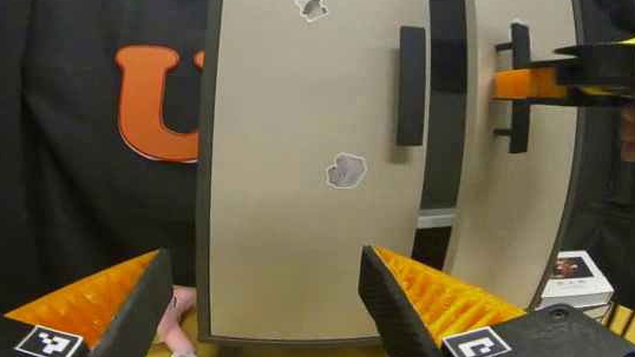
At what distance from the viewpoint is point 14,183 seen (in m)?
0.660

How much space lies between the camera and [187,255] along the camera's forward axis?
0.908 m

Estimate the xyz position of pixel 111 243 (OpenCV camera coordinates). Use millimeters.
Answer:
(-513, 217, 861)

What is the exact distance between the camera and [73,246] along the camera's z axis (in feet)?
2.740

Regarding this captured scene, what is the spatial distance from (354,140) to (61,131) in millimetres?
731

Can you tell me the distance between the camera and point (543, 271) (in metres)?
0.502

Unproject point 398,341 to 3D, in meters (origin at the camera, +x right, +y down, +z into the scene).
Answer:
(0.026, 0.061, 0.109)

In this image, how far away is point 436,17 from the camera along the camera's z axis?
15.60 inches

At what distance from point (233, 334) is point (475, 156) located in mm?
382

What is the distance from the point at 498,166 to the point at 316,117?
22.3cm

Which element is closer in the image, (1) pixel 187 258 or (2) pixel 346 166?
(2) pixel 346 166

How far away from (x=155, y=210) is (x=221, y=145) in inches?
22.29

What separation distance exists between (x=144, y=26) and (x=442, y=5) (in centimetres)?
68.6

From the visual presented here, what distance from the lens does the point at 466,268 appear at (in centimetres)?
43.1

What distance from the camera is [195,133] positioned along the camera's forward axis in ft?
2.721

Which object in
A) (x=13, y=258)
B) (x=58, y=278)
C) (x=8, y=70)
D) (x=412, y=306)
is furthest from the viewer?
(x=58, y=278)

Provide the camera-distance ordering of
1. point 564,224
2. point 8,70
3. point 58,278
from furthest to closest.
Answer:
point 58,278 → point 8,70 → point 564,224

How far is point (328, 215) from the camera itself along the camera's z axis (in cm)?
42.6

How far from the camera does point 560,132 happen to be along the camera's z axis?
1.425 feet

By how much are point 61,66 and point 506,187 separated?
93.2cm

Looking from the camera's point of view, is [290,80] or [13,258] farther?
[13,258]

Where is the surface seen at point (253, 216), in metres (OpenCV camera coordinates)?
(-0.070, 0.049, 0.415)

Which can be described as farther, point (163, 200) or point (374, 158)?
point (163, 200)
